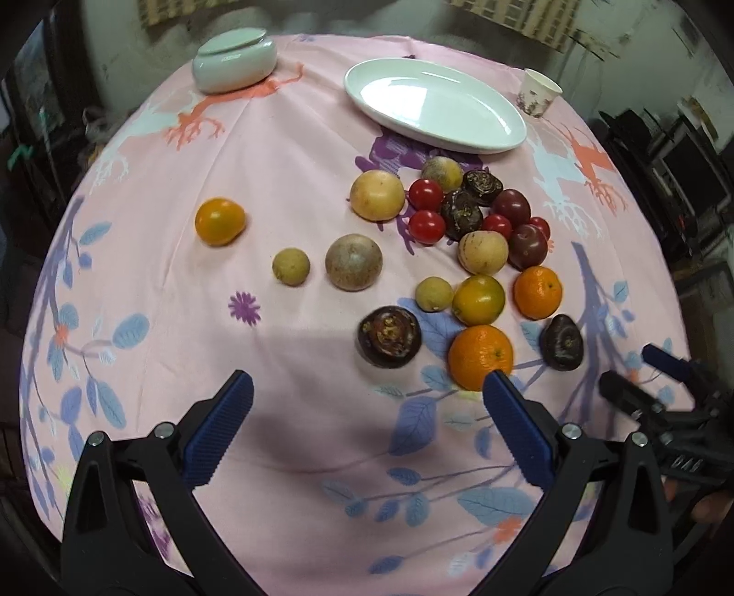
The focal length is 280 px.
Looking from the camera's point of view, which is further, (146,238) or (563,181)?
(563,181)

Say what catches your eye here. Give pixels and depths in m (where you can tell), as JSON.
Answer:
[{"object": "lidded white jar", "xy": [234, 60]}, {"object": "lone orange-yellow tomato", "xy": [219, 221], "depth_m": 0.191}, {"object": "paper cup", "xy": [539, 93], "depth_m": 0.309}, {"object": "empty white oval plate", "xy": [434, 104], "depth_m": 0.327}, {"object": "dark purple fruit", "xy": [389, 336], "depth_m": 0.178}, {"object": "orange mandarin", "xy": [480, 356], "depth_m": 0.164}]

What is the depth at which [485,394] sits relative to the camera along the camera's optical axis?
0.11m

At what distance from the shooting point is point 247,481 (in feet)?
0.47

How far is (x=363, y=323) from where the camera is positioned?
0.609 ft

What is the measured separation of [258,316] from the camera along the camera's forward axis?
0.19 m

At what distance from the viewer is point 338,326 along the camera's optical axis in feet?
0.65

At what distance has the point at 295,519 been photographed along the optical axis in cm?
13.6

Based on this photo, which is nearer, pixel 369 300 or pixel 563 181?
pixel 369 300

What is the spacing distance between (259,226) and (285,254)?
0.172 ft

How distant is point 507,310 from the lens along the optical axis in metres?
0.22

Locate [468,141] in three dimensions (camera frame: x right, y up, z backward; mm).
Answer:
(105, 155, -248)

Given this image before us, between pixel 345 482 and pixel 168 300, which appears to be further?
pixel 168 300

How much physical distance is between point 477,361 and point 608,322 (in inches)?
8.31

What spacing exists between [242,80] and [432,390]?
0.46 m

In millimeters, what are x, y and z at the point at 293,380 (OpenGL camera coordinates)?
(-49, -59, -177)

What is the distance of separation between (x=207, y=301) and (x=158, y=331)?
4.9 centimetres

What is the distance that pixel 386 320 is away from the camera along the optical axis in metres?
0.18
